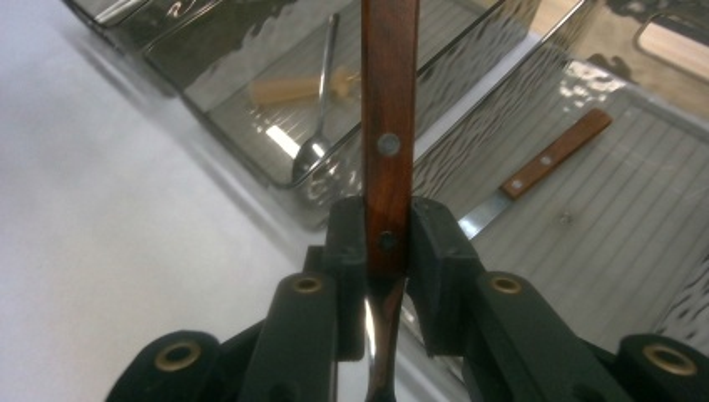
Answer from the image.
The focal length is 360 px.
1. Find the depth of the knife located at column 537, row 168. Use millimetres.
247 mm
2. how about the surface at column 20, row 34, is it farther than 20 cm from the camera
Yes
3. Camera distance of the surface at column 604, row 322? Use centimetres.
21.5 cm
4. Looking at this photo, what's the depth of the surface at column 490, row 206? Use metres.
0.247 m
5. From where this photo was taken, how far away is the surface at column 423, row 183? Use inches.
8.4 in
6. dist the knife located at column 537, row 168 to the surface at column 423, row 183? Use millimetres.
92 mm
